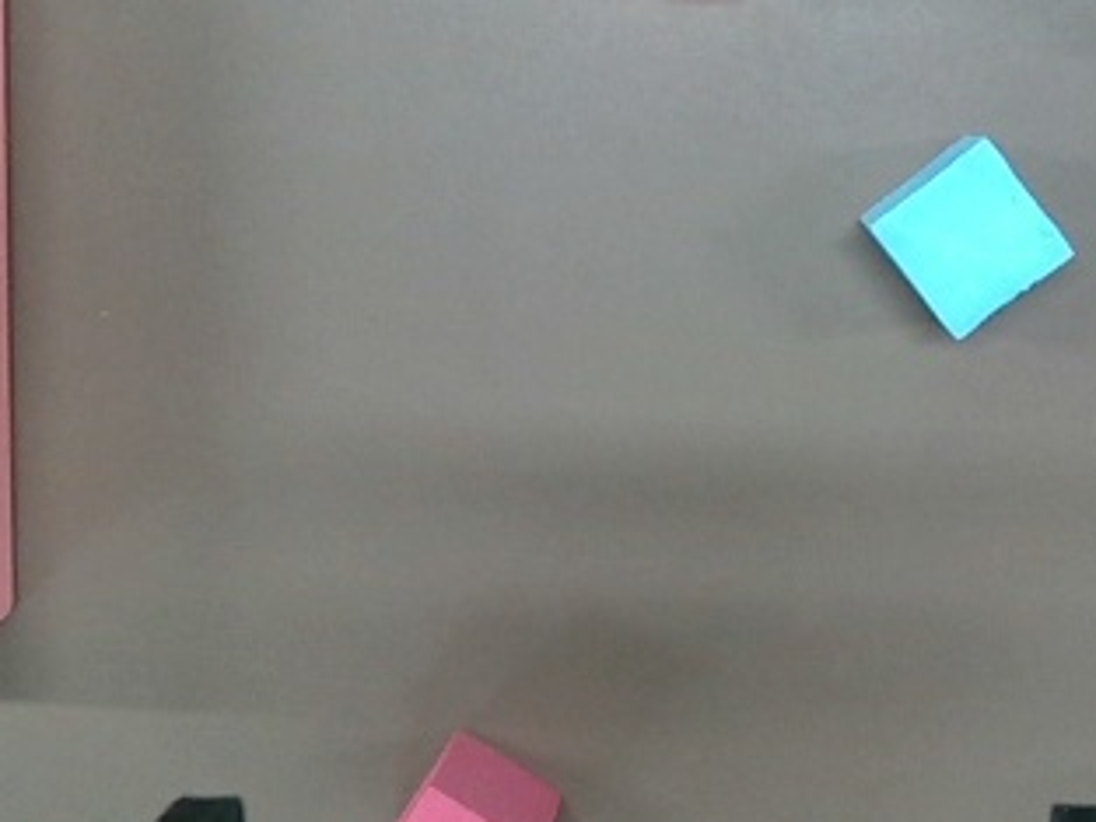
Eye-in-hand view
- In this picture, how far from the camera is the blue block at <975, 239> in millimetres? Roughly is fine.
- 548 millimeters, roughly.
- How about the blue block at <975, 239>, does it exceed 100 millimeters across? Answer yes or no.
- no
